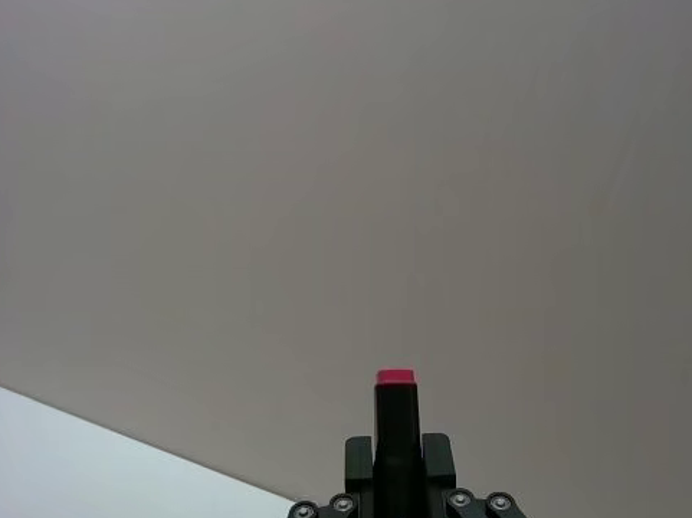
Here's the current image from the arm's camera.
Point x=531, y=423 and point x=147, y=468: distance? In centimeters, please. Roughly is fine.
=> 37 centimeters
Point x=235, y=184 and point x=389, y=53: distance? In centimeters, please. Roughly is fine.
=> 17 centimeters
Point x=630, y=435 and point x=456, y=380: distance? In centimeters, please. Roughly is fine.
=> 12 centimeters
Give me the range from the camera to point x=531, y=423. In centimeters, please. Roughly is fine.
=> 39 centimeters
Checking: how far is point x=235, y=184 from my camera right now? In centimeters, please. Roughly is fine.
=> 47 centimeters
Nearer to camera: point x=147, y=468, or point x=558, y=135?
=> point x=558, y=135
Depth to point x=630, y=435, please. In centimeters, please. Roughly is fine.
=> 35 centimeters
